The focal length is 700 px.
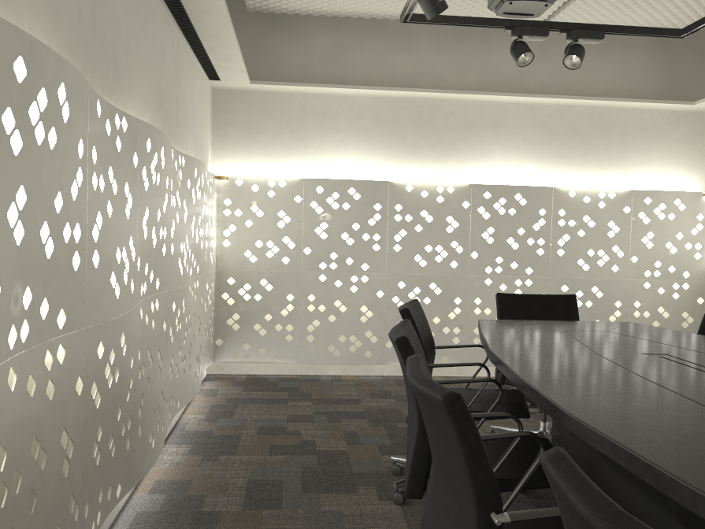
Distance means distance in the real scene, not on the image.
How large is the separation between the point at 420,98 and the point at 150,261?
2854 mm

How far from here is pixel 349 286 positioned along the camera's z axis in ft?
16.2

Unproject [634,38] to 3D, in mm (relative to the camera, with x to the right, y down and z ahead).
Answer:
(2087, -1676, 5146)

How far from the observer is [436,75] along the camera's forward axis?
504cm

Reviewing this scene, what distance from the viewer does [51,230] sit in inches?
63.3

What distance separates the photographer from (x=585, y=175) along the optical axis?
5.17 metres

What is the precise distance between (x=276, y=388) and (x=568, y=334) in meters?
2.35

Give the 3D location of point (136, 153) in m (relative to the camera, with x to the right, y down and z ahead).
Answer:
(-0.75, -0.38, 2.42)

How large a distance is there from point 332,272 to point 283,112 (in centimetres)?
119

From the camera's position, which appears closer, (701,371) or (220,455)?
(701,371)

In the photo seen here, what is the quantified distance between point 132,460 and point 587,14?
3830 mm

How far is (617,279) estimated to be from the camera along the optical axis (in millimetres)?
5063

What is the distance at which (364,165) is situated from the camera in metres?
5.03

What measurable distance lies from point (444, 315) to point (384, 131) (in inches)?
54.6

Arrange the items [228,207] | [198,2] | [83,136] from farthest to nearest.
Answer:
[228,207], [198,2], [83,136]

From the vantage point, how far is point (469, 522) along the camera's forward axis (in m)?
1.27

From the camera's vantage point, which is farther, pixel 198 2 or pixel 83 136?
pixel 198 2

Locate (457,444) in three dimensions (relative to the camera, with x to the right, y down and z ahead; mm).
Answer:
(186, 320, 1241)

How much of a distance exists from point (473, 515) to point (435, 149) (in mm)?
4048

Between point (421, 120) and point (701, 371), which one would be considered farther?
point (421, 120)

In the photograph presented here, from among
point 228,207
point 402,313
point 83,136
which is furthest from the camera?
point 228,207

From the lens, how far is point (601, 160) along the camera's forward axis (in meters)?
5.17

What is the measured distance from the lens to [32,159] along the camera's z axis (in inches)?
57.4
